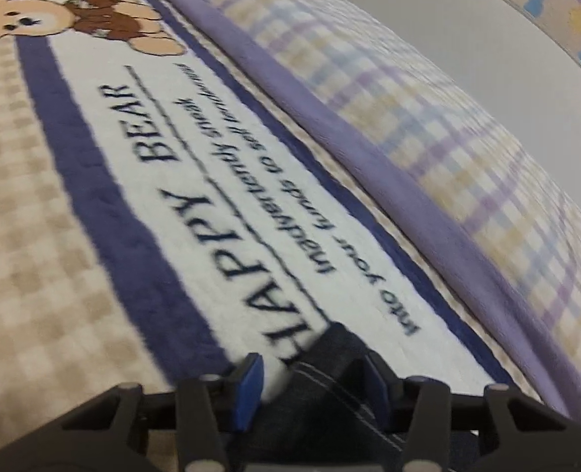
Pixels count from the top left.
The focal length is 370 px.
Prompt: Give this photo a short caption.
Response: Gripper over dark cloth on bear-themed fabric

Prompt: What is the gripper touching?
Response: Dark fabric with visible stitching

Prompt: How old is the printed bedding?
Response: Can't tell from the photo

Prompt: Depth-wise, which is further back, the surface at <106, 3> or the surface at <408, 392>?
Response: As for the surface at <106, 3> and the surface at <408, 392>, the farther away is the surface at <106, 3>.

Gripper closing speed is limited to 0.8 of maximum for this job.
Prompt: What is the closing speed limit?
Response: The closing speed is limited to 0.8 of maximum.

Prompt: which is deeper the purple-checked quilt near <416, 98> or the bear-print blanket near <197, 201>
Response: Between the purple-checked quilt near <416, 98> and the bear-print blanket near <197, 201>, the object deeper in the scene is the purple-checked quilt.

Prompt: Which of these is closer to the viewer: the surface at <333, 184> or the surface at <88, 284>?
Response: Between the surface at <333, 184> and the surface at <88, 284>, the one closer to the camera is the surface at <88, 284>.

